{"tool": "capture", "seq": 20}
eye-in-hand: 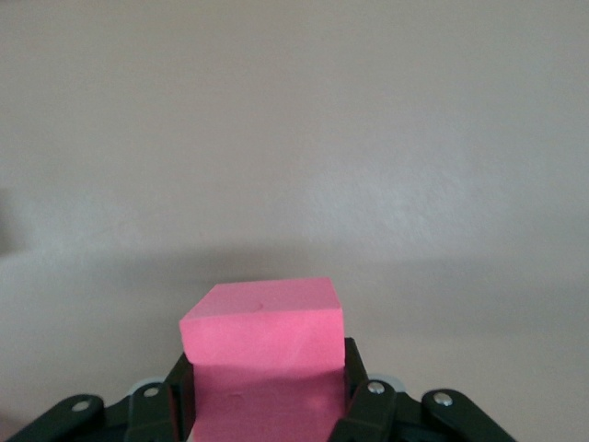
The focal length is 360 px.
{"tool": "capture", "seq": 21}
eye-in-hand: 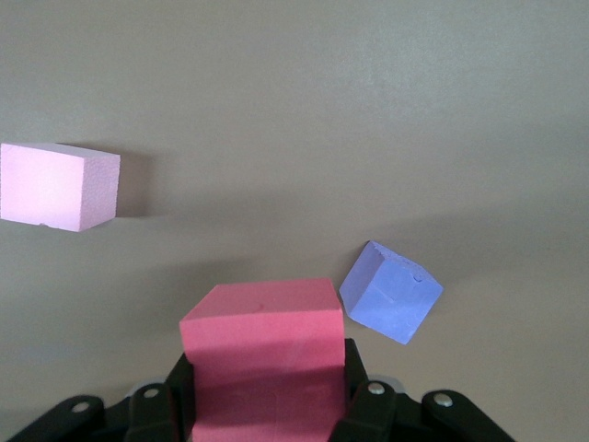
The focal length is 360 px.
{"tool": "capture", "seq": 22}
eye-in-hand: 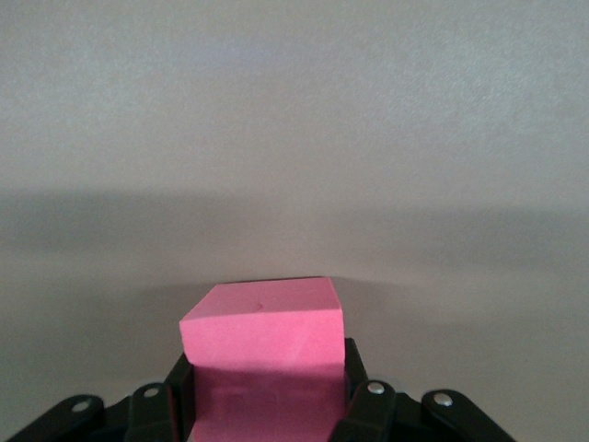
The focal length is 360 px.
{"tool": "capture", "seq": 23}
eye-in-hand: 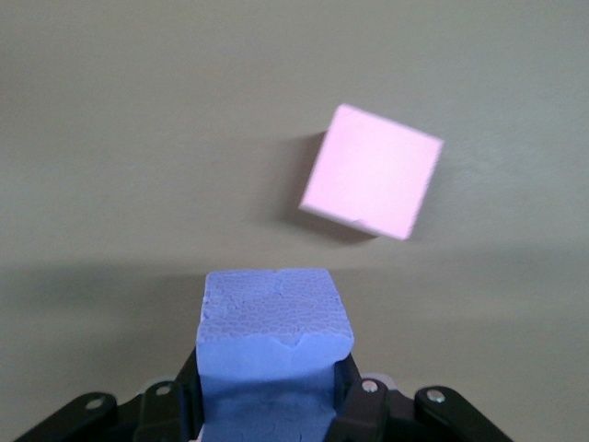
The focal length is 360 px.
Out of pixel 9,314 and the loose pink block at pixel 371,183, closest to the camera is the loose pink block at pixel 371,183.
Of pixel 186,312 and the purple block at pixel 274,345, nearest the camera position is the purple block at pixel 274,345.
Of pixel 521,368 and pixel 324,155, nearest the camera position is pixel 324,155.
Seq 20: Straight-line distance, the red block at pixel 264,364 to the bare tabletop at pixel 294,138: 23.3 centimeters.
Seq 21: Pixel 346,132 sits 32.1 centimeters from the camera.
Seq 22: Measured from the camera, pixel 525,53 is 17.0 centimeters away.
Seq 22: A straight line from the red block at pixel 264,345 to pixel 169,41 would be 14.5 centimeters long.
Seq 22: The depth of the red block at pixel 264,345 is 12.5 centimeters.
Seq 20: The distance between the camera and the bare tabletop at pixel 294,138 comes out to 32.1 centimeters.
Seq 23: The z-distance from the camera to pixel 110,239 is 25.3 centimeters.
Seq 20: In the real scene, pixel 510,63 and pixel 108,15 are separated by 37.3 centimeters, point to point.
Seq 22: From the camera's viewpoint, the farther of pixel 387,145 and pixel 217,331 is pixel 387,145.
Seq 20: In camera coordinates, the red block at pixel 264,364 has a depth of 12.5 centimeters.
